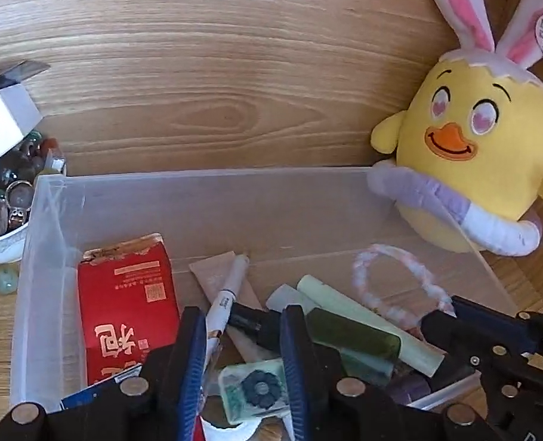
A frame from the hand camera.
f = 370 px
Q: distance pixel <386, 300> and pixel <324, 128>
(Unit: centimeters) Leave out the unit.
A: 17.1
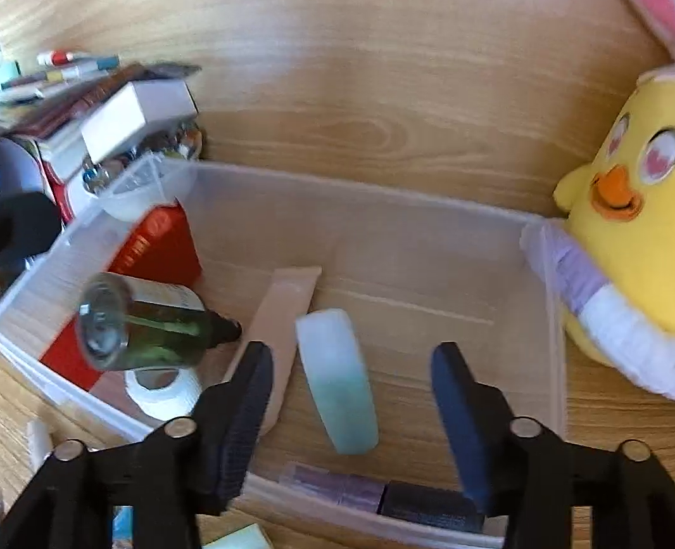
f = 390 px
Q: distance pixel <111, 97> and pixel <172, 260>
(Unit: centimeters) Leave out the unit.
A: 14.0
